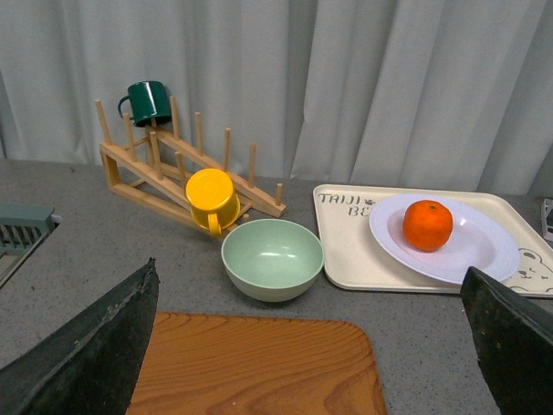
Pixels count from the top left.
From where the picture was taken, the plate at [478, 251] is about 60 cm away.
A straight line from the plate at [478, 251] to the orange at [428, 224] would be 13 cm long.
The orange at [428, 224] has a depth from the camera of 54 cm.
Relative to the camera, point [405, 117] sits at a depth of 67 cm.
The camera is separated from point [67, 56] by 67 cm.
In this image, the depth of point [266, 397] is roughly 36 cm.
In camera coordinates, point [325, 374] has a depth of 38 cm.
